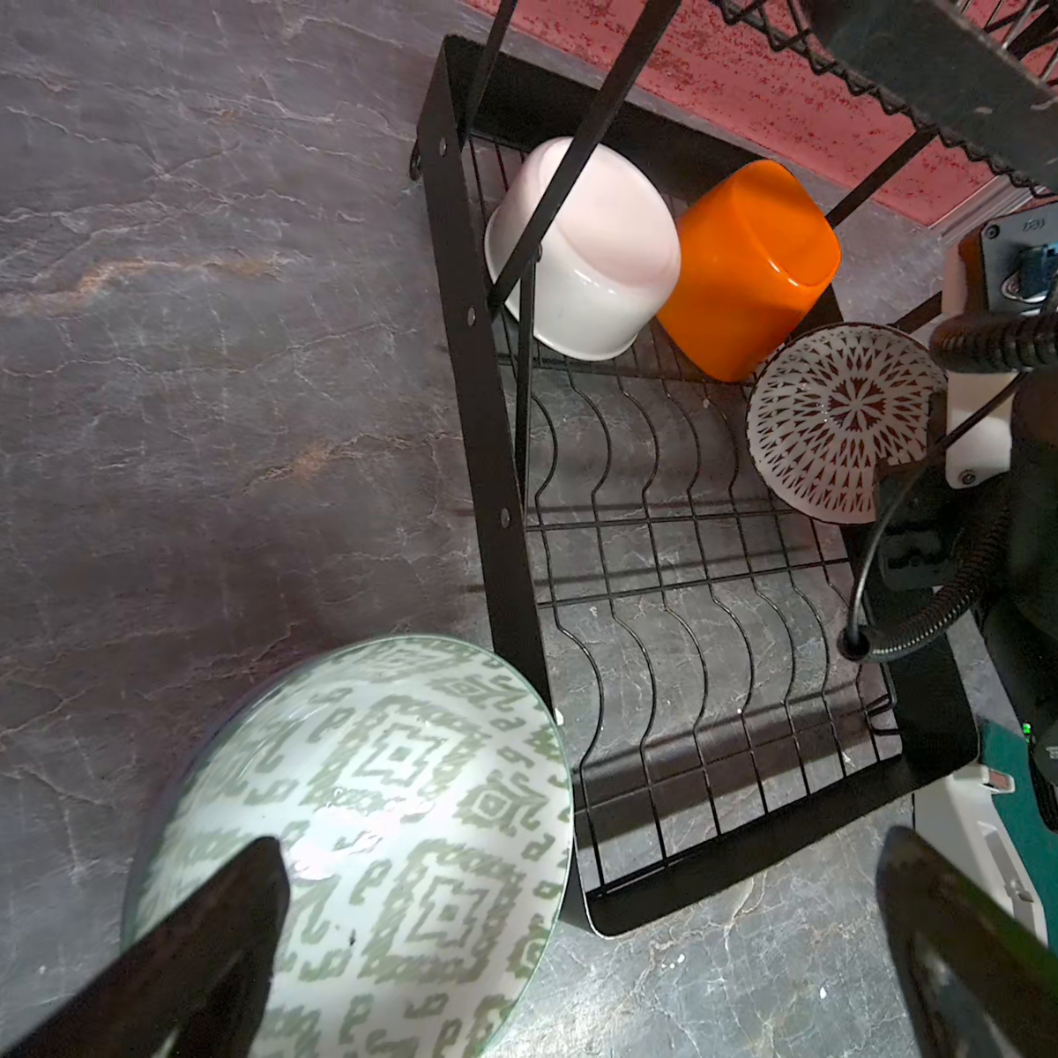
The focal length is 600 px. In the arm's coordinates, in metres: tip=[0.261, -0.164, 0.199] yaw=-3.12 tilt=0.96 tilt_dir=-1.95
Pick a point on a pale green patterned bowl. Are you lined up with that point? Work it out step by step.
Pale green patterned bowl: pixel (391, 758)
Spot straight below the gripper: (402, 831)
Error right in the image ≈ -0.008 m
Error up in the image ≈ 0.019 m
Image right, in the arm's axes = (cos(yaw), sin(yaw)) = (cos(-3.12), sin(-3.12)) = (-1.000, -0.022)
Image up, in the arm's axes = (-sin(yaw), cos(yaw)) = (0.022, -1.000)
Move = error right × image right + error up × image up = -0.008 × (-1.000, -0.022) + 0.019 × (0.022, -1.000) = (0.008, -0.019) m
Target = tip + move = (0.261, -0.164) + (0.008, -0.019) = (0.269, -0.183) m
Distance to move = √(0.008² + (-0.019)²) = 0.021 m
Lined up (within 0.02 m)? 0.021 ≥ 0.02, so no
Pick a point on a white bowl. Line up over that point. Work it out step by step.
White bowl: pixel (609, 266)
Spot straight below the gripper: (402, 831)
Error right in the image ≈ 0.079 m
Error up in the image ≈ 0.244 m
Image right, in the arm's axes = (cos(yaw), sin(yaw)) = (cos(-3.12), sin(-3.12)) = (-1.000, -0.022)
Image up, in the arm's axes = (-sin(yaw), cos(yaw)) = (0.022, -1.000)
Move = error right × image right + error up × image up = 0.079 × (-1.000, -0.022) + 0.244 × (0.022, -1.000) = (-0.074, -0.246) m
Target = tip + move = (0.261, -0.164) + (-0.074, -0.246) = (0.187, -0.410) m
Distance to move = √((-0.074)² + (-0.246)²) = 0.257 m
Lined up before the move (within 0.02 m)? 0.257 ≥ 0.02, so no
